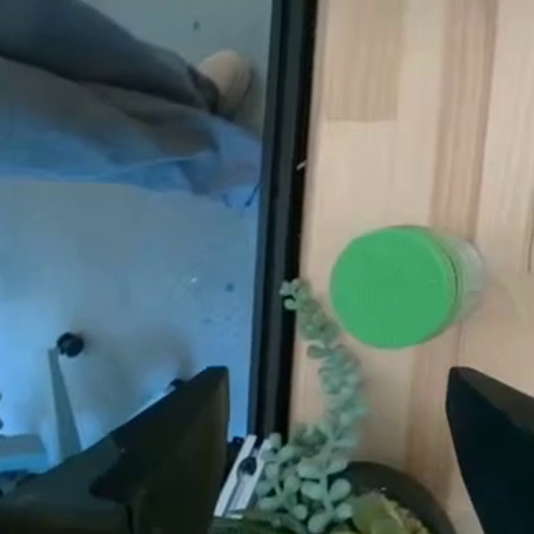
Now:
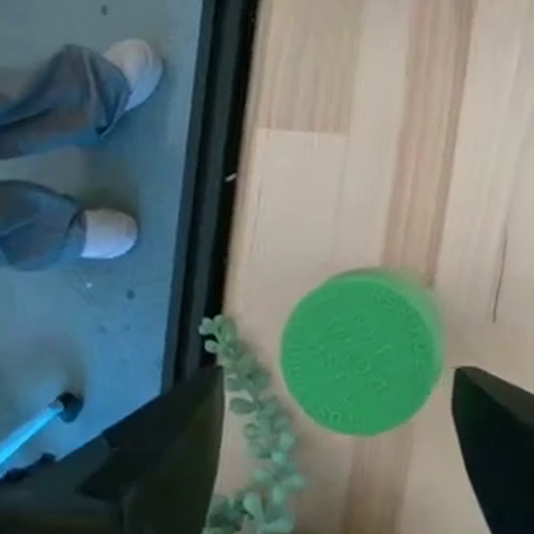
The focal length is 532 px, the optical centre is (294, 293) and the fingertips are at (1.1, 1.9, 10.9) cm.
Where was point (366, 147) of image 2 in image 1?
[410, 128]
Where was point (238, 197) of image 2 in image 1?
[307, 182]
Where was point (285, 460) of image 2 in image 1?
[351, 395]
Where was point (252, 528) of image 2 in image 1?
[324, 445]
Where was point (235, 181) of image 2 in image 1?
[304, 168]
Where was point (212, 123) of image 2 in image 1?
[283, 121]
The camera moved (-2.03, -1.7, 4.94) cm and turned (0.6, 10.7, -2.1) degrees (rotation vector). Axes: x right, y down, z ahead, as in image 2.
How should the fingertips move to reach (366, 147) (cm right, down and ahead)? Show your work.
In image 1: (410, 128)
Lens distortion: small
Corrected for the turn = (410, 128) rotated by (-0.6, -10.7, 2.1) degrees = (314, 140)
Shift in x = 314 - 366 = -52 px
Pixels from centre = 314 - 294 = 20 px
Depth = (focal length · move right - pixels from centre · move ahead) / shift = (532 · (-2.03) - 20 · 4.94) / (-52) = (-1079.96 - 98.8) / (-52) = -1178.76 / (-52) = 22.7 cm
Right of the camera = (x - centre x) · depth / focal length = (366 - 294) · 22.7 / 532 = 3.1 cm
Down from the camera = (y - centre y) · depth / focal length = (147 - 293) · 22.7 / 532 = -6.2 cm
Offset = (right, down, depth) - fingertips = (3.1, -6.2, 22.7) - (1.1, 1.9, 10.9) = (2.0, -8.1, 11.8) cm
Would closing now pinch that exact spot? no
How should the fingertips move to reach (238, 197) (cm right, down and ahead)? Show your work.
In image 1: (307, 182)
Lens distortion: small
Corrected for the turn = (307, 182) rotated by (-0.6, -10.7, 2.1) degrees = (211, 185)
Shift in x = 211 - 238 = -27 px
Pixels from centre = 211 - 294 = -83 px
Depth = (focal length · move right - pixels from centre · move ahead) / shift = (532 · (-2.03) - (-83) · 4.94) / (-27) = (-1079.96 - (-410.02)) / (-27) = -669.94 / (-27) = 24.8 cm
Right of the camera = (x - centre x) · depth / focal length = (238 - 294) · 24.8 / 532 = -2.6 cm
Down from the camera = (y - centre y) · depth / focal length = (197 - 293) · 24.8 / 532 = -4.5 cm
Offset = (right, down, depth) - fingertips = (-2.6, -4.5, 24.8) - (1.1, 1.9, 10.9) = (-3.7, -6.4, 13.9) cm
Would closing now pinch that exact spot? no
